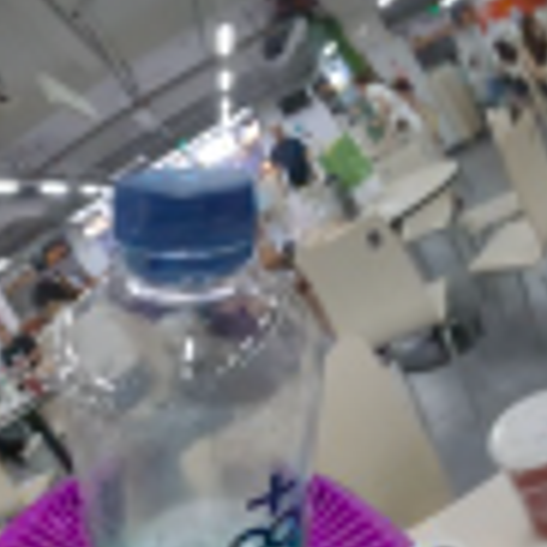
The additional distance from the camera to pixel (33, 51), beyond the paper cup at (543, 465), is 422.7 centimetres.
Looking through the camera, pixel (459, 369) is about 214.3 centimetres away.
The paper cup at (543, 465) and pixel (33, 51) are 551.5 centimetres apart.
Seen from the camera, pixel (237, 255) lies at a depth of 9.3 centimetres.
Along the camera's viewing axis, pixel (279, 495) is 9.8 centimetres out.
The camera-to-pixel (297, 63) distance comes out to 798.9 centimetres.
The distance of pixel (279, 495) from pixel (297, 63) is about 860.9 centimetres.
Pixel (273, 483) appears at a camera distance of 9.7 centimetres.
